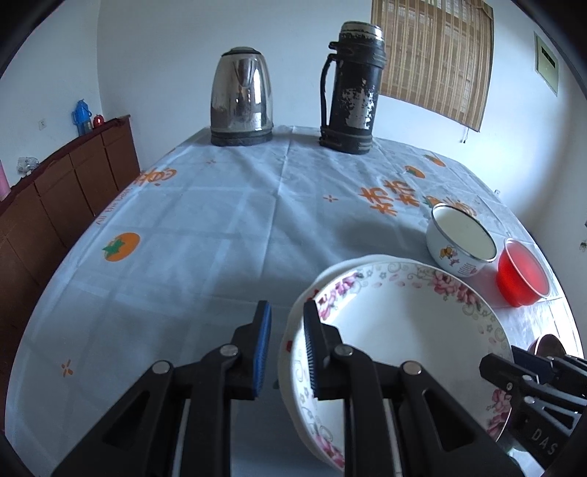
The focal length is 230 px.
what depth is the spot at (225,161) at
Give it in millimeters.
400 millimeters
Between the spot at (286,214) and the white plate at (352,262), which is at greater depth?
the spot at (286,214)
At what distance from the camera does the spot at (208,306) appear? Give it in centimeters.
18.3 centimeters
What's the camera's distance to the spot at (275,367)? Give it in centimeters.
14.9 centimeters
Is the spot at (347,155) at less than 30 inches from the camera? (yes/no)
yes
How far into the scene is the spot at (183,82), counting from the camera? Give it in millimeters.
1343 millimeters
